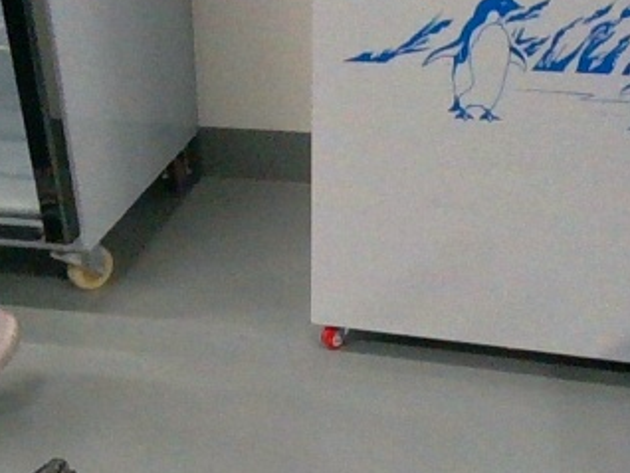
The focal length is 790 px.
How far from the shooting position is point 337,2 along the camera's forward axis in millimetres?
811

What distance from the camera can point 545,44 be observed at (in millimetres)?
778

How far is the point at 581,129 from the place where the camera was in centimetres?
80.0

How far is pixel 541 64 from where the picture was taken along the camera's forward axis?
786 mm

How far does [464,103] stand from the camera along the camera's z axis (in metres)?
0.817

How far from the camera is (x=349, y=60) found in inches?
32.65

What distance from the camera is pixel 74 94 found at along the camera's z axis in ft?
3.129
